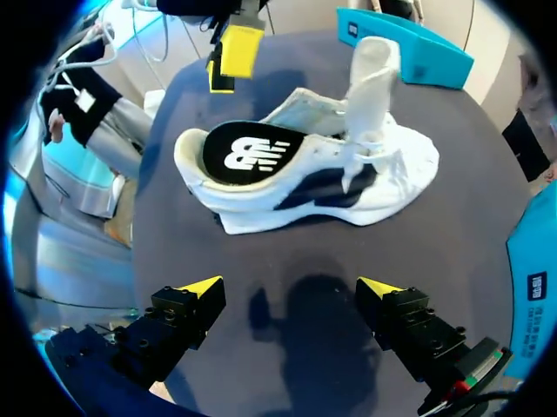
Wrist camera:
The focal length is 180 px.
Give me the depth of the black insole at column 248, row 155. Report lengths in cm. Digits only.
15.5
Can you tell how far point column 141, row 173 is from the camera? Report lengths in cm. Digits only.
29.2
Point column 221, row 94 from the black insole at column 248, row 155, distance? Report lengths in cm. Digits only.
31.2
